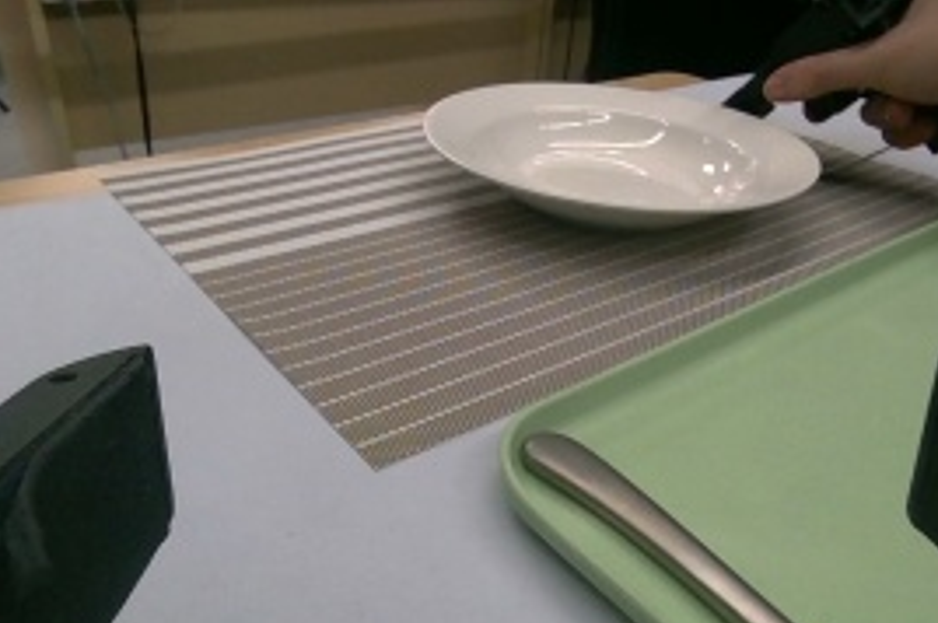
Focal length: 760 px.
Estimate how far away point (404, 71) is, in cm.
183.6
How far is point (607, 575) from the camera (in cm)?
18.9
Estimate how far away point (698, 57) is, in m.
1.46
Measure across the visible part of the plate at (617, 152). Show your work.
Physical size: about 20.0 cm
Edge pixels: (426, 133), (815, 182)
Apparent size = sqrt((815 - 426)^2 + (182 - 133)^2) = 392 px
